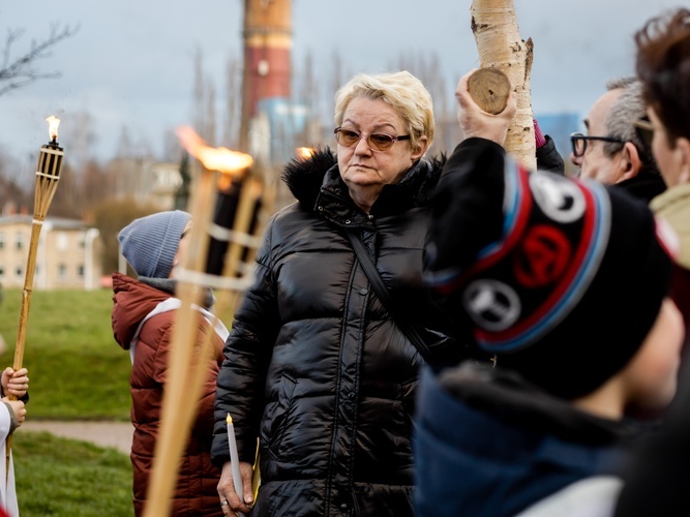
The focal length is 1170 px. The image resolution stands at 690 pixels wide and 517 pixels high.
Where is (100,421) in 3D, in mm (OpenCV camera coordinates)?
(-2808, 1874, 13475)

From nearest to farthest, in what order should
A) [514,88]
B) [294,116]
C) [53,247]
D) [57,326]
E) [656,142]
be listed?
[656,142] → [514,88] → [57,326] → [294,116] → [53,247]

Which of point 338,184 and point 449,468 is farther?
point 338,184

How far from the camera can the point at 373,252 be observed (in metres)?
3.91

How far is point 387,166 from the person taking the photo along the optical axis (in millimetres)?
4063

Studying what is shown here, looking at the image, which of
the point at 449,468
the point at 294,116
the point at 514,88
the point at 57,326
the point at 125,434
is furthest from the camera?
the point at 294,116

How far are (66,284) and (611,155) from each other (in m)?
72.0

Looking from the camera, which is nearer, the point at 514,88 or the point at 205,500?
the point at 514,88

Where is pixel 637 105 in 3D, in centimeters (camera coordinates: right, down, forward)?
(76, -39, 303)

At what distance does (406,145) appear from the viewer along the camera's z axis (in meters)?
4.12

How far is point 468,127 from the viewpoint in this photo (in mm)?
2824

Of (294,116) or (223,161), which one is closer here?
(223,161)

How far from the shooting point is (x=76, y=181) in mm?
68743

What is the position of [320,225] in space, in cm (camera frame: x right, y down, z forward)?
(-9, -11, 405)

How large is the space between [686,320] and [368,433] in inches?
74.9

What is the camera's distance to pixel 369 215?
4.02 m

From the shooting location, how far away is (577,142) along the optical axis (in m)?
3.22

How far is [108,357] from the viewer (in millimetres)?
16030

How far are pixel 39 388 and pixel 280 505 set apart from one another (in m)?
11.6

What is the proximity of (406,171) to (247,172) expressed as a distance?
2425mm

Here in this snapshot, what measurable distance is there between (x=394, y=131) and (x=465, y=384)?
8.21 ft

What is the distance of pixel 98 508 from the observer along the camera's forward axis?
837 centimetres

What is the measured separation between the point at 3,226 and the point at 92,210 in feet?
49.8
